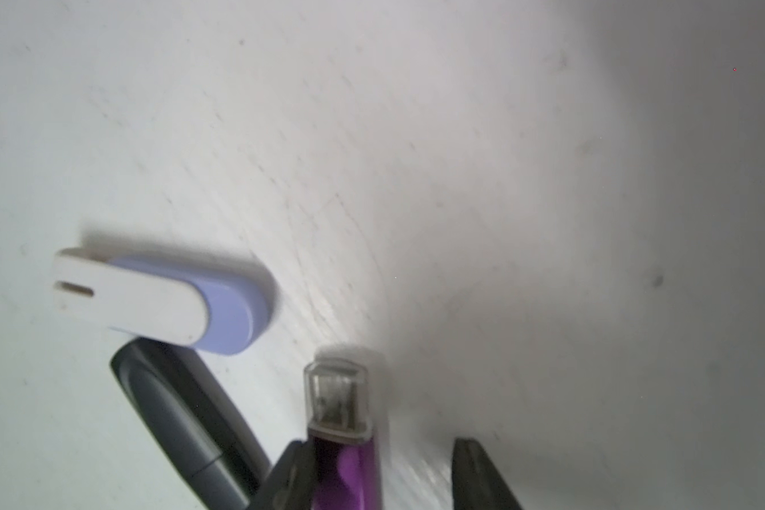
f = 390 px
Question: what in-plane offset gets the end effector aligned with the purple flash drive at 337,381 in the wrist cam view
[cm] Use a full sentence.
Answer: Centering the claw on the purple flash drive at 337,381 means moving it 0.9 centimeters left and 2.0 centimeters up.

Question: By how much should the gripper move forward to bring its tips level with the purple flash drive at 337,381 (cm)? Use a full sentence.
Answer: In the gripper's forward direction, the gap from the tips to the purple flash drive at 337,381 measures 0.5 centimeters.

